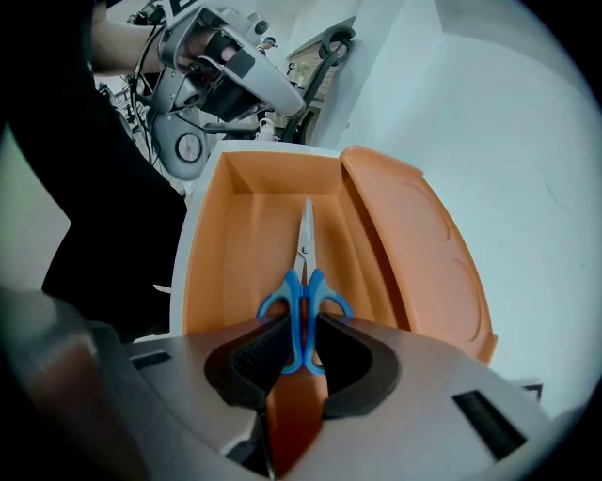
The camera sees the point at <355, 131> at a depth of 22 inches.
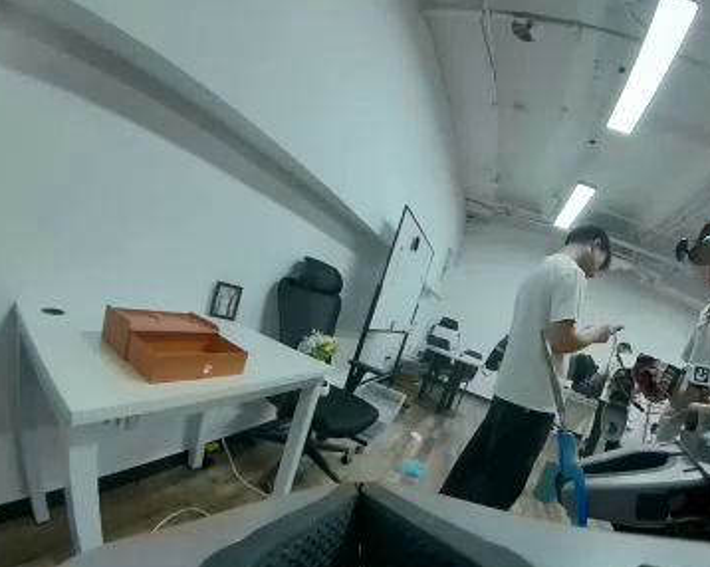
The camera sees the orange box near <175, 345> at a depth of 29 inches.
